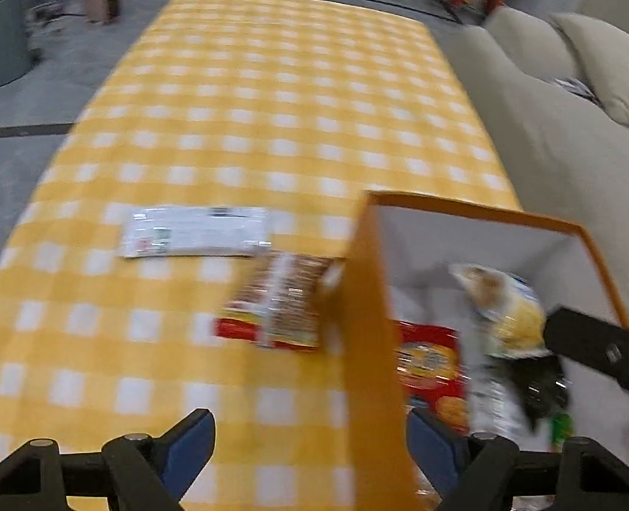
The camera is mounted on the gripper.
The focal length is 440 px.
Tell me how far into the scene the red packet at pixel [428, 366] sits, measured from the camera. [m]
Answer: It's 0.328 m away.
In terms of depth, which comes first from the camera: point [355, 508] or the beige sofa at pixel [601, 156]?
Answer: Point [355, 508] is nearer.
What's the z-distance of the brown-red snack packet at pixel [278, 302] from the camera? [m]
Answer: The depth is 0.329 m.
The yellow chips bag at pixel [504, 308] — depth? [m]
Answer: Around 0.333 m.
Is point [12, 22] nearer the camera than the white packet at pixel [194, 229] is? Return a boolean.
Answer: False
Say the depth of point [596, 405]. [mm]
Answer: Somewhere near 300 mm.
